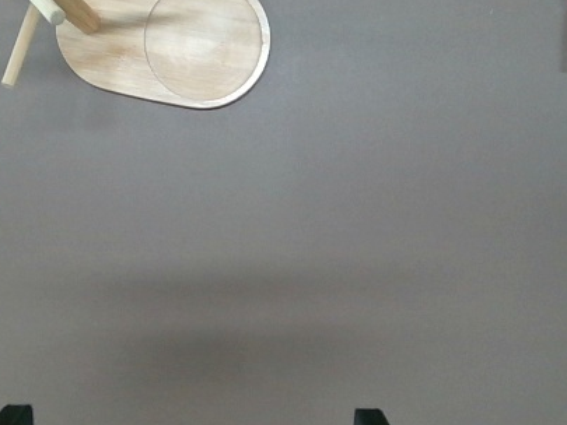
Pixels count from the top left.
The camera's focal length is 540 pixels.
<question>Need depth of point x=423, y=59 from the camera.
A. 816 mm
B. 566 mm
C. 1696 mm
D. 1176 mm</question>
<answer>B</answer>
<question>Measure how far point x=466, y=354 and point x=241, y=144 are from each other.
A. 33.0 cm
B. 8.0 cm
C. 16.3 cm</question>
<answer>A</answer>
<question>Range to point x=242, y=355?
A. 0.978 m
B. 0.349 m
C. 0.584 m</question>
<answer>C</answer>
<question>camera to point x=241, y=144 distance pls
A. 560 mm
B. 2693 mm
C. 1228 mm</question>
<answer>A</answer>
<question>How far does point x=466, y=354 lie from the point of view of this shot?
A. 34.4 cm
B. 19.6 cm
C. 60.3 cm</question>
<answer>C</answer>
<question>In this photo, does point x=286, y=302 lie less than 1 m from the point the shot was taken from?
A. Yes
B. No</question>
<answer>A</answer>
